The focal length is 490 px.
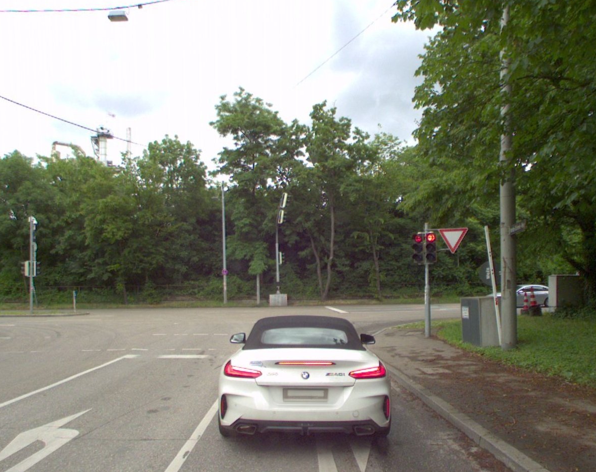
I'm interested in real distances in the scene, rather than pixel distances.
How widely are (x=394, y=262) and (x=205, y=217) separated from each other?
17.0 meters

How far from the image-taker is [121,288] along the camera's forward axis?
128 feet

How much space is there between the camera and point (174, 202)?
40.4 meters

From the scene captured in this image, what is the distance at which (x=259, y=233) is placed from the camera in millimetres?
44340

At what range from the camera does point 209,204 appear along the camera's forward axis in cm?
4314

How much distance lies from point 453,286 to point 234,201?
1984 cm

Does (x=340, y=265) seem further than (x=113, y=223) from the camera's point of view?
Yes

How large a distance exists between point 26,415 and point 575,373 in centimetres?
825

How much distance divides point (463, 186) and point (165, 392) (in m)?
12.2

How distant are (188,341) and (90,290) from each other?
3033 cm

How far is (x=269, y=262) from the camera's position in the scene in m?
41.0

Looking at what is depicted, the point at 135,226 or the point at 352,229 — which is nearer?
the point at 135,226

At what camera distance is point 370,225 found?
4070 centimetres

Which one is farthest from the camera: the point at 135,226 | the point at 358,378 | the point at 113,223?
the point at 135,226

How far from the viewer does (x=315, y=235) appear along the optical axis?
39.9m

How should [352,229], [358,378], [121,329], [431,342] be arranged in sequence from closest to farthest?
[358,378]
[431,342]
[121,329]
[352,229]

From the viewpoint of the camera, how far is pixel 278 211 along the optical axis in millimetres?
39389

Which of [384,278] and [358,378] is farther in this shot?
[384,278]

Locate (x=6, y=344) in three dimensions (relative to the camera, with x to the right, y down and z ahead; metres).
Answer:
(-9.33, 3.39, 15.03)

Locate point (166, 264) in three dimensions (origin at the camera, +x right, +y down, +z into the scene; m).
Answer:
(-11.11, 2.37, 40.43)

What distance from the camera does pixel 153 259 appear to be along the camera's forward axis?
39.1 meters

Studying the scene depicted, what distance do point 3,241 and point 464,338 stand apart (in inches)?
1510

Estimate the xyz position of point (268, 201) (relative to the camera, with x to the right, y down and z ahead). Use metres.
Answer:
(-2.72, -2.85, 43.19)
